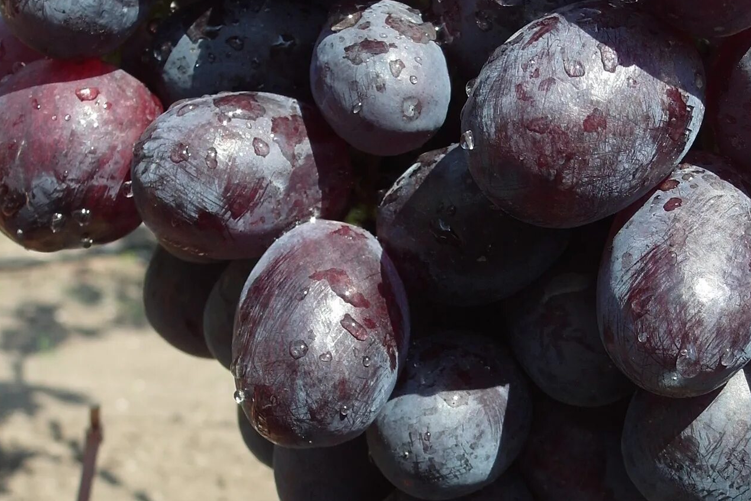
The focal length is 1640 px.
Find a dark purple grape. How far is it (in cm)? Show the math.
Position in the image: (582, 113)
Endpoints: (478, 183), (689, 42)
Span in the image = √((689 − 478)² + (183 − 42)²) = 254 px
Real span ≈ 3.3 cm
Depth = focal length × real span / span in the image = 1640 × 3.3 / 254 = 21.3 cm
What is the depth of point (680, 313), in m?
0.210
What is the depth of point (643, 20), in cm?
21.5
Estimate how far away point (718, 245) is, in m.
0.214
